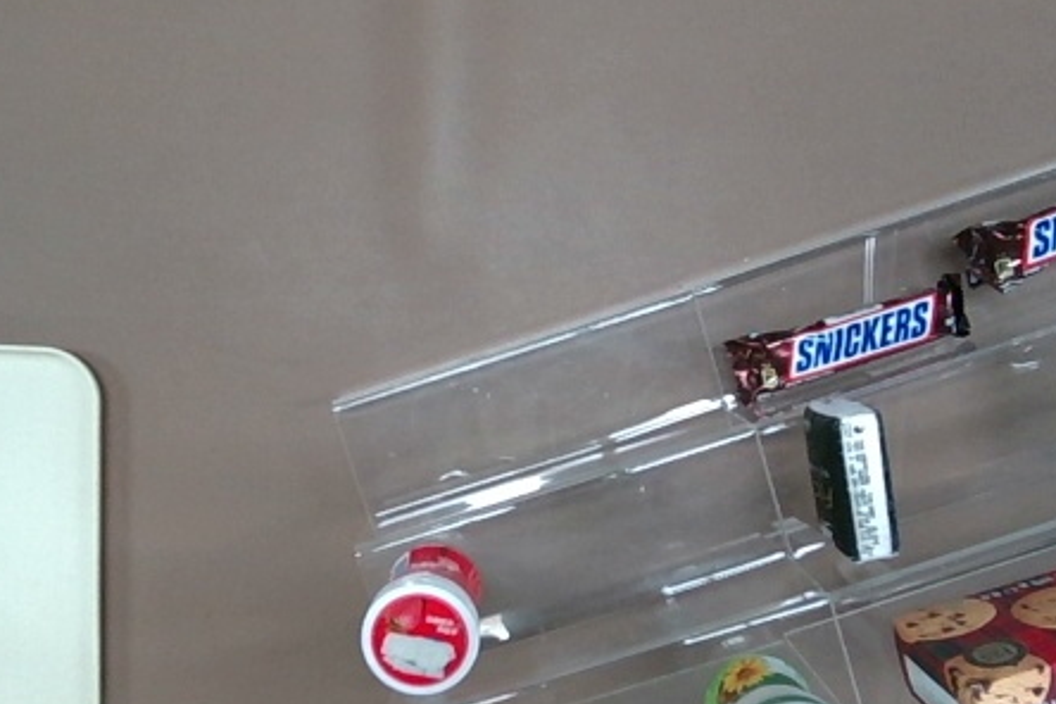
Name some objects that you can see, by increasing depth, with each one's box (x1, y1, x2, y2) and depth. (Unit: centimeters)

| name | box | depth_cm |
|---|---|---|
| red white container | [362, 545, 483, 694] | 43.1 |
| small black box | [804, 397, 899, 561] | 43.6 |
| chocolate candy bar | [725, 274, 970, 404] | 50.1 |

